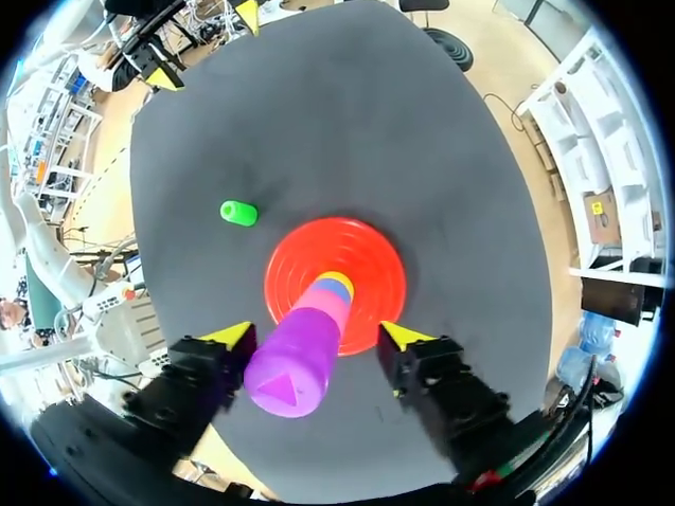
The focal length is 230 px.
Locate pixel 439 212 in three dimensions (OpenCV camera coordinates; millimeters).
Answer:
(128, -50, 258)

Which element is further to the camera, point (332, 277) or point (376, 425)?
point (376, 425)

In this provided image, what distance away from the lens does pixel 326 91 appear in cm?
26.7

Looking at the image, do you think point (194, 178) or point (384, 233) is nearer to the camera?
point (384, 233)

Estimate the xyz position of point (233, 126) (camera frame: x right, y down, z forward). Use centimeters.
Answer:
(-16.0, -19.8, 28.2)

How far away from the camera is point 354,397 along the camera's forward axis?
0.27m

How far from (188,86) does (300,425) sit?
0.68 metres

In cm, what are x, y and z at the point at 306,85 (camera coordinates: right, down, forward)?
(-4.3, -25.6, 26.9)

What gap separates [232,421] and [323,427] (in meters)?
0.18

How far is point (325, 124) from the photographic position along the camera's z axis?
26.9 cm

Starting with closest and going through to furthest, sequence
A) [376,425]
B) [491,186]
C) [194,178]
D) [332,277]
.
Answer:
1. [332,277]
2. [491,186]
3. [376,425]
4. [194,178]

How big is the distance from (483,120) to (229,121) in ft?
1.31

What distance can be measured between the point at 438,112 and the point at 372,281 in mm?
254

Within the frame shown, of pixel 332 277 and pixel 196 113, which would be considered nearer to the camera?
pixel 332 277

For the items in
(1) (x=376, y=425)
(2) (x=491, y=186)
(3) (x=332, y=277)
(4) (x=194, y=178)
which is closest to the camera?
(3) (x=332, y=277)

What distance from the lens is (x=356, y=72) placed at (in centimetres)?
26.0

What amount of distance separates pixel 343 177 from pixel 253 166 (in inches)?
5.01

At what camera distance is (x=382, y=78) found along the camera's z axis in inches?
10.11

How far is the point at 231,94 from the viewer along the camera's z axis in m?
0.28

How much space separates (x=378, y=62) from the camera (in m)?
0.26

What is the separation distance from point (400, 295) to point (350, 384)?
0.15 m

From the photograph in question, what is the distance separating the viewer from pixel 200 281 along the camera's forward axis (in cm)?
29.3

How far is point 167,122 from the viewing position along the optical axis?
29.8cm
